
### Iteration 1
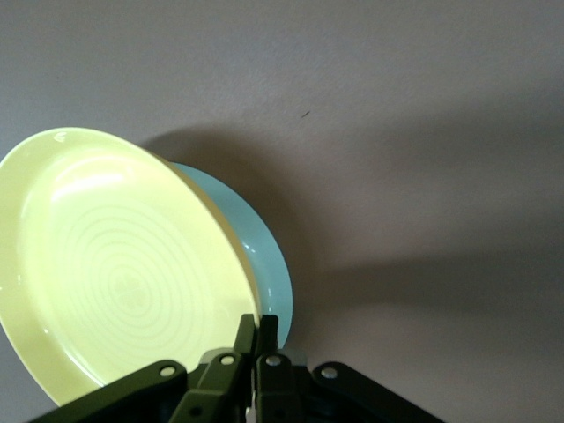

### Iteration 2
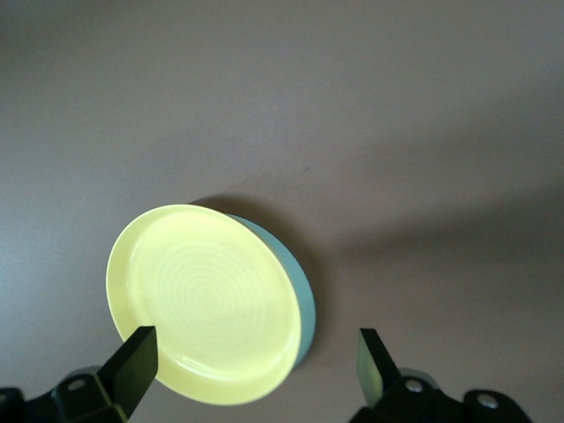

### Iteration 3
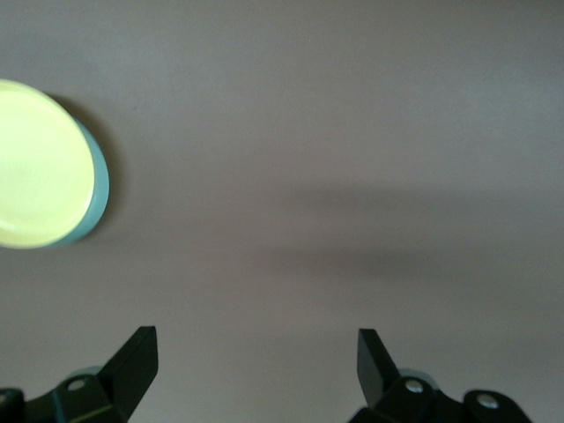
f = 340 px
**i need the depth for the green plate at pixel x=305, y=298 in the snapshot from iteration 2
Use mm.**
278 mm

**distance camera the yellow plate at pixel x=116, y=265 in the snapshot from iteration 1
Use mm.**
201 mm

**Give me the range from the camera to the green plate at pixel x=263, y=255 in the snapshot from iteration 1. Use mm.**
213 mm

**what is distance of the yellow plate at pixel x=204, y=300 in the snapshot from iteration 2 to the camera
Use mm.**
295 mm

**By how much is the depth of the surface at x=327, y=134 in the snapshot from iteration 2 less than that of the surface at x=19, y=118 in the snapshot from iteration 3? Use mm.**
126 mm

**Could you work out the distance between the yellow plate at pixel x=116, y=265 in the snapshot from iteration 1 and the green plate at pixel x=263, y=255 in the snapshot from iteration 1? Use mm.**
88 mm

